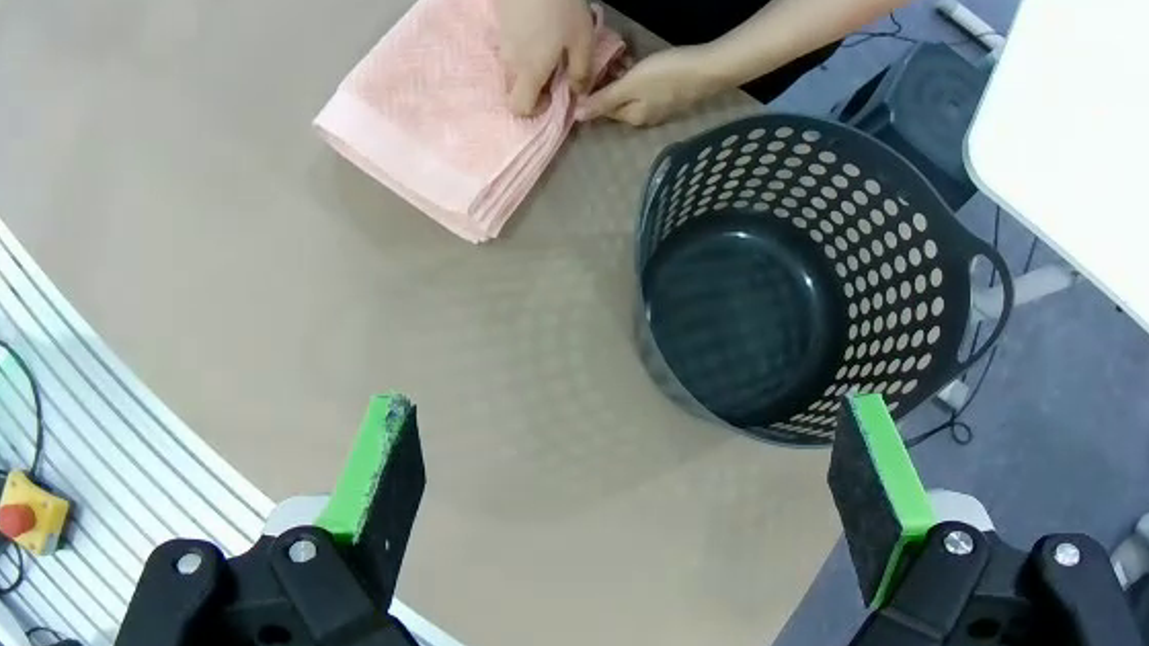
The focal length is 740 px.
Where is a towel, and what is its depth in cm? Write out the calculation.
Position in the image: (458, 113)
Edges: (389, 29), (553, 156)
Size in the image = sqrt((553 - 389)^2 + (156 - 29)^2) = 207 px
Actual size ≈ 19.8 cm
Distance = focal length * actual size / size in the image = 740 * 19.8 / 207 = 70.8 cm
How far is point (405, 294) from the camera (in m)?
0.66
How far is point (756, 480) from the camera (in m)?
0.64
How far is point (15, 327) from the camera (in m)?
0.72
